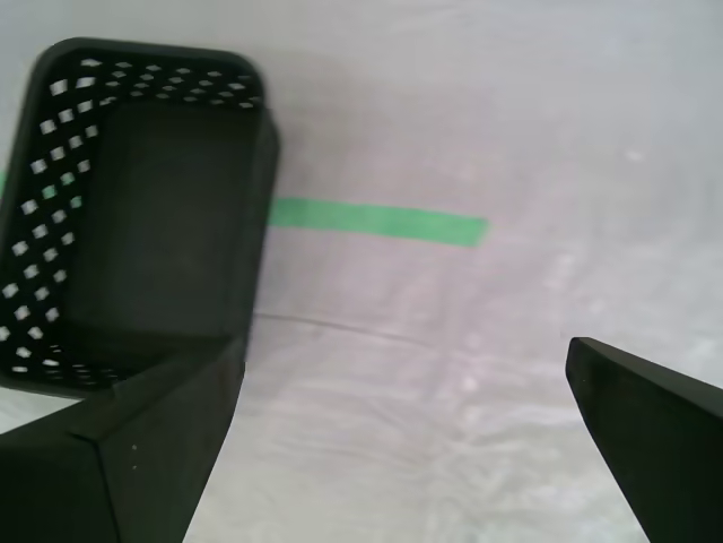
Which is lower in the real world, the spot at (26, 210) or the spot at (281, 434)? the spot at (281, 434)
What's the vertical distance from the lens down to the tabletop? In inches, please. 10.8 inches
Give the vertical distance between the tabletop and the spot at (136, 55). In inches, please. 2.1 inches
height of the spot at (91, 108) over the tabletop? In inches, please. 0.8 inches
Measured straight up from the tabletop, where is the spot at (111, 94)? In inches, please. 0.6 inches
